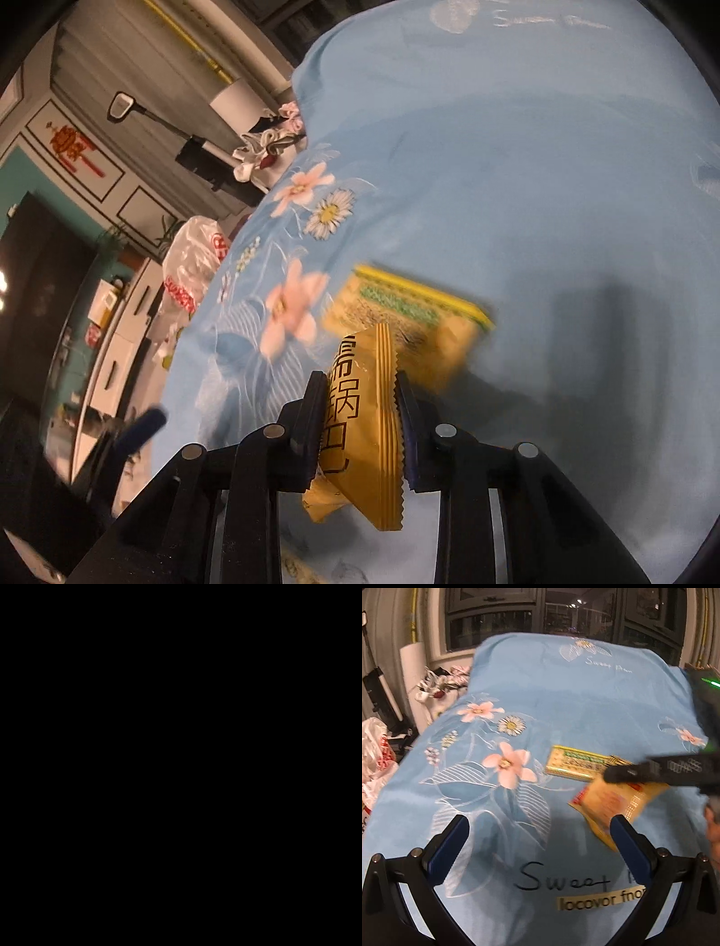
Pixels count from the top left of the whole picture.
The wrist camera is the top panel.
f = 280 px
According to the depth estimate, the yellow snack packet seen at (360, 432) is 3.5 in from the camera.
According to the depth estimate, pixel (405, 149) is 11.2 in from the camera.
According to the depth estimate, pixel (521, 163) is 7.5 in from the camera.
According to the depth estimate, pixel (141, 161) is 53.7 in from the camera.
